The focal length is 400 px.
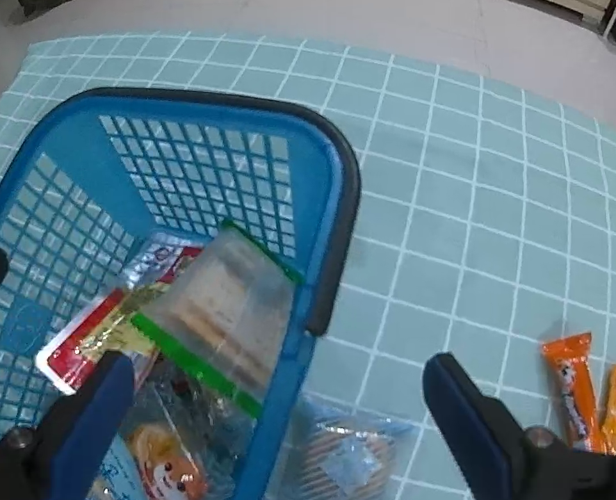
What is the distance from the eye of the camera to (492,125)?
12.02 inches

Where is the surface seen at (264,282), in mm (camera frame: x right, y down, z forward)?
(-24, 17, 211)

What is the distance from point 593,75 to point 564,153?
106.7 centimetres

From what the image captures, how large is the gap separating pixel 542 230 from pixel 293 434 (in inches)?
9.17

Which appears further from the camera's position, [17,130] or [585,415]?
[17,130]

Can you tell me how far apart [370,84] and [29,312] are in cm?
31.9

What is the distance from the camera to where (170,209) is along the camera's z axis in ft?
0.828

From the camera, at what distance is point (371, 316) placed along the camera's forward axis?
9.76 inches

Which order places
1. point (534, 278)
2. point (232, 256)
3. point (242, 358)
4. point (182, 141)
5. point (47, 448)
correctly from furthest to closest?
point (534, 278) → point (232, 256) → point (182, 141) → point (242, 358) → point (47, 448)

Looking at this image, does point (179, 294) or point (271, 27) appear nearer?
point (179, 294)

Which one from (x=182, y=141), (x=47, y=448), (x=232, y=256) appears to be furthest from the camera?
(x=232, y=256)

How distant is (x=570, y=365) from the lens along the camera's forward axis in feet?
0.681

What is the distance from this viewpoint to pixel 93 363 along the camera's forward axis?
19.6cm

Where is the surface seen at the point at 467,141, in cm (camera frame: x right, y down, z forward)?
(13.4, -9.0, 29.9)

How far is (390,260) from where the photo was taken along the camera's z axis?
26.2cm

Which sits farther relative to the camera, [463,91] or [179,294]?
[463,91]

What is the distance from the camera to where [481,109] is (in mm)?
312

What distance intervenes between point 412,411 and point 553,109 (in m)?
0.310

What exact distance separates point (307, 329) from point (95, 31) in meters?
1.513

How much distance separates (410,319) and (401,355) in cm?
2.4

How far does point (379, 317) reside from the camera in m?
0.248

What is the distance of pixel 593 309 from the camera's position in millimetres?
239

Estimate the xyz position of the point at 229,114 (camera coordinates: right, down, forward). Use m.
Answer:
(-0.034, -0.060, 0.164)
